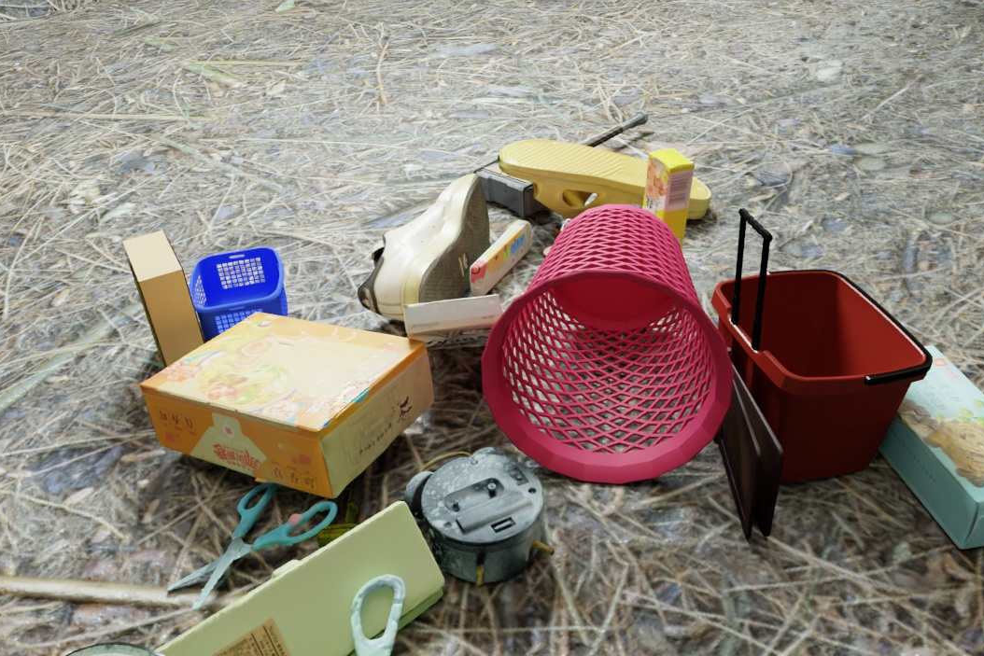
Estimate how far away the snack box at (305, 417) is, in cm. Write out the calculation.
Edge pixels: (146, 380), (411, 424)
Actual span across the line of sight ~ 22.6 cm
Span in pixels = sqrt((411 - 146)**2 + (424 - 380)**2) = 269 px
Focal length ~ 860 px
Depth = focal length * actual span / span in pixels = 860 * 22.6 / 269 = 72.3 cm
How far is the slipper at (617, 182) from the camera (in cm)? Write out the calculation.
Edge pixels: (499, 167), (711, 194)
Actual span across the line of sight ~ 25.5 cm
Span in pixels = sqrt((711 - 499)**2 + (194 - 167)**2) = 214 px
Depth = focal length * actual span / span in pixels = 860 * 25.5 / 214 = 102.5 cm
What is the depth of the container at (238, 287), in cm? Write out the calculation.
Edge pixels: (192, 302), (284, 274)
Actual span across the line of sight ~ 10.0 cm
Span in pixels = sqrt((284 - 192)**2 + (302 - 274)**2) = 96 px
Depth = focal length * actual span / span in pixels = 860 * 10.0 / 96 = 89.6 cm
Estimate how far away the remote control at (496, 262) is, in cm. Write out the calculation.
Edge pixels: (531, 226), (470, 289)
Actual span across the line of sight ~ 9.7 cm
Span in pixels = sqrt((531 - 470)**2 + (289 - 226)**2) = 88 px
Depth = focal length * actual span / span in pixels = 860 * 9.7 / 88 = 94.8 cm
